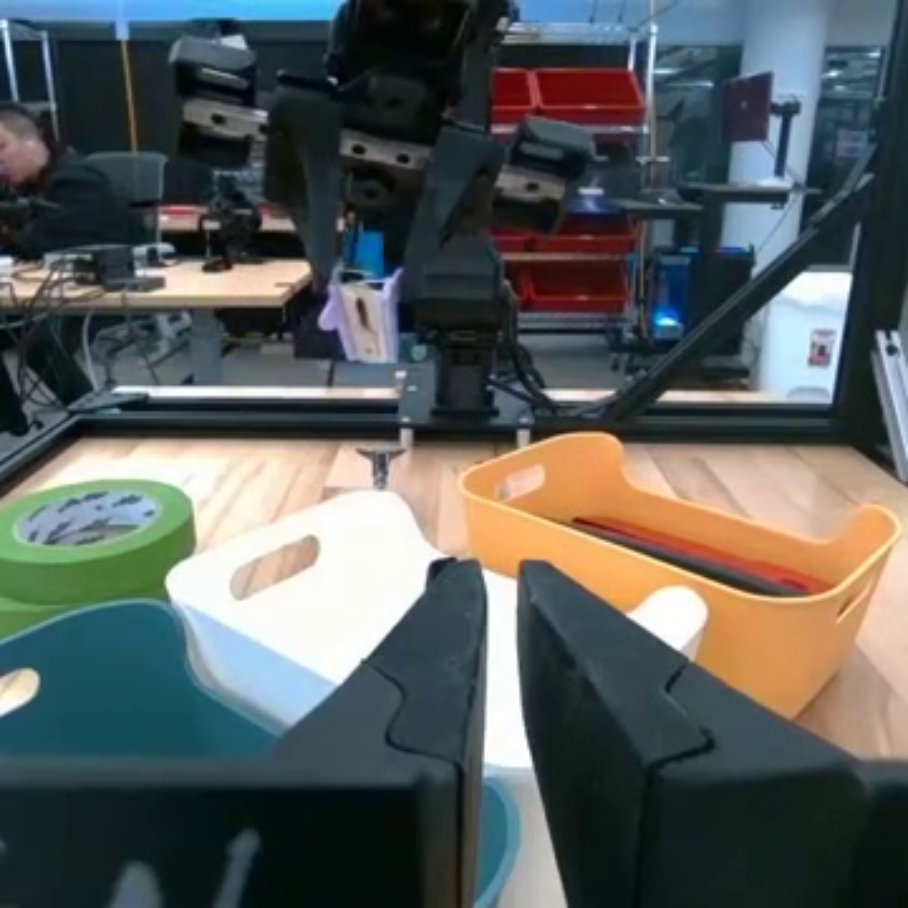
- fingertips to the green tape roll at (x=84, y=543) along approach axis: 311 mm
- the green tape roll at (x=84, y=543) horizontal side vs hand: left
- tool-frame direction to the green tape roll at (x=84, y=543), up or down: down
